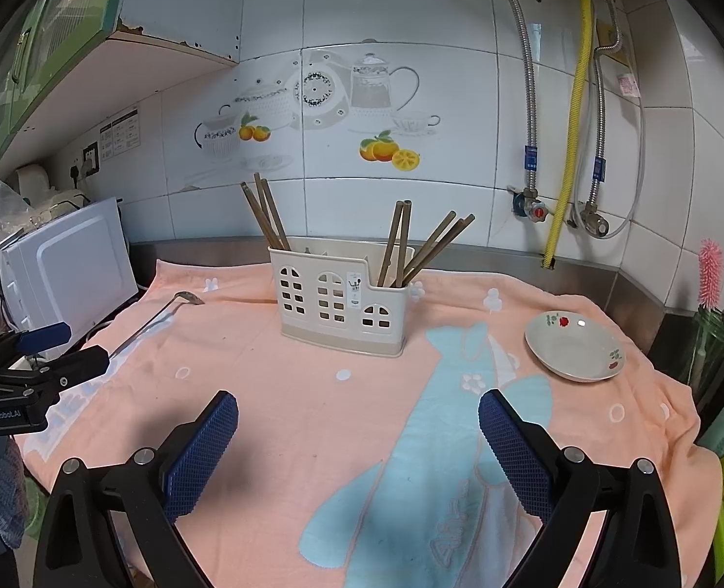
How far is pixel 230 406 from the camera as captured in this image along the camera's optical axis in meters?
0.09

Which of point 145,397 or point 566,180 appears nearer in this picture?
point 145,397

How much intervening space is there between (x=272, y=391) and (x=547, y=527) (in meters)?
0.35

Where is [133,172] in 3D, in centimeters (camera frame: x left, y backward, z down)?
(54.0, -51.8, -29.8)

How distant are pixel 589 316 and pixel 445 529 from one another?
451 millimetres

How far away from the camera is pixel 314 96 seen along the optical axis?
16.76 inches

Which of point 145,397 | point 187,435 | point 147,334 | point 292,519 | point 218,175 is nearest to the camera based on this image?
point 187,435

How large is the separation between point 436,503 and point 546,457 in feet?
0.71

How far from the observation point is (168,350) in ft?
1.32

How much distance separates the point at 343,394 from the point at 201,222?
472 millimetres

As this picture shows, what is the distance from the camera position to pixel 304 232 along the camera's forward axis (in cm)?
54.5

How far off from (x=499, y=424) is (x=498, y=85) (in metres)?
0.52

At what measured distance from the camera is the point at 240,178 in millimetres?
508

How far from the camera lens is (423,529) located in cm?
19.7

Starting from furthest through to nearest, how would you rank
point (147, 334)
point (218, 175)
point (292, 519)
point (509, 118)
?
point (218, 175) > point (147, 334) > point (509, 118) > point (292, 519)

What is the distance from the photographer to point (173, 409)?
0.998ft

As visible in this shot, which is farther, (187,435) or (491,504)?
(491,504)

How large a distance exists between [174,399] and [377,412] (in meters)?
0.26

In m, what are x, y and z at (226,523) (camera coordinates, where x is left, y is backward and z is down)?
(0.121, -0.190, 0.205)

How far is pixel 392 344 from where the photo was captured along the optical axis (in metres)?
0.41

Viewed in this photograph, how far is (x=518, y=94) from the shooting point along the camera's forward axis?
1.213 feet

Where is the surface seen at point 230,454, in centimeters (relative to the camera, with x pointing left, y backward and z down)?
(13.8, -26.1, 16.7)

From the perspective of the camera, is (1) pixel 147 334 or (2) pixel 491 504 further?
(1) pixel 147 334
